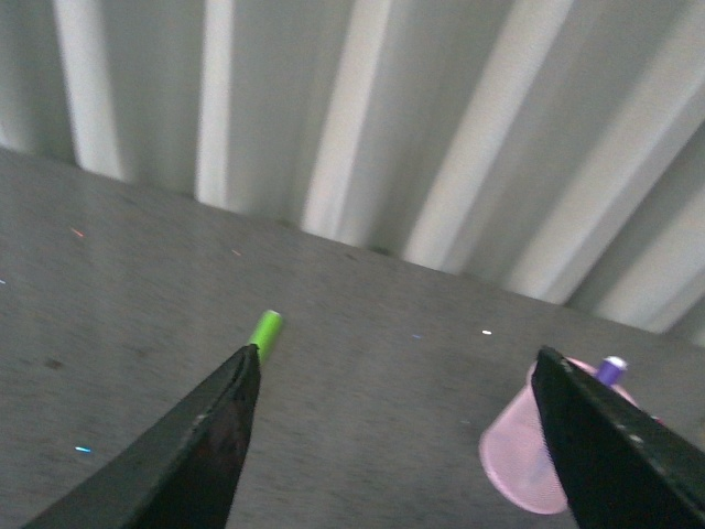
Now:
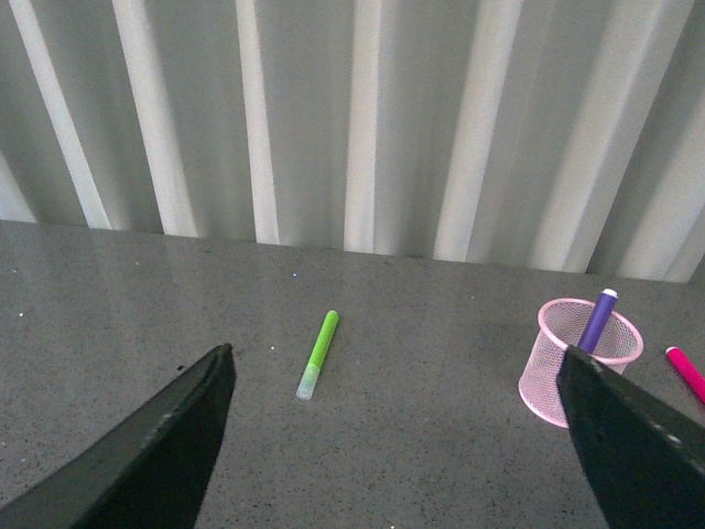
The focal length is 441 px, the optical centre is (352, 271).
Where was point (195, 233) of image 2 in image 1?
[118, 173]
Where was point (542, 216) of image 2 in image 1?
[533, 234]
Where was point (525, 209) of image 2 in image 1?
[517, 223]
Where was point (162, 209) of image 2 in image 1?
[79, 137]
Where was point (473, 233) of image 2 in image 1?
[454, 239]
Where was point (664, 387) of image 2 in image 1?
hidden
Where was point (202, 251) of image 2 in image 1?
[122, 200]
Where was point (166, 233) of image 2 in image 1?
[80, 166]
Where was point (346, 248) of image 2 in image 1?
[304, 228]
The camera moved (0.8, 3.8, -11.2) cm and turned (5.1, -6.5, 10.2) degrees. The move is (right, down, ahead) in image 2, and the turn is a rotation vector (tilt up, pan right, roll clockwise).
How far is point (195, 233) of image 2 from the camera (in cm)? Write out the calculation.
In image 1: (118, 173)
Lens distortion: small
Without the rotation = (118, 173) rotated by (-5.1, 6.5, -10.2) degrees = (172, 253)
Shift in x = 172 − 195 = -23 px
Pixels from centre = 172 − 352 = -180 px
Depth = (focal length × move right − pixels from centre × move ahead) ÷ shift = (441 × 0.8 − (-180) × (-11.2)) ÷ (-23) = (352.8 − 2016) ÷ (-23) = -1663.2 ÷ (-23) = 72.3 cm
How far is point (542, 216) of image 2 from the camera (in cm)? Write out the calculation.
In image 1: (533, 234)
Lens distortion: small
Without the rotation = (533, 234) rotated by (-5.1, 6.5, -10.2) degrees = (586, 235)
Shift in x = 586 − 542 = 44 px
Pixels from centre = 586 − 352 = 234 px
Depth = (focal length × move right − pixels from centre × move ahead) ÷ shift = (441 × 0.8 − 234 × (-11.2)) ÷ 44 = (352.8 − (-2620.8)) ÷ 44 = 2973.6 ÷ 44 = 67.6 cm
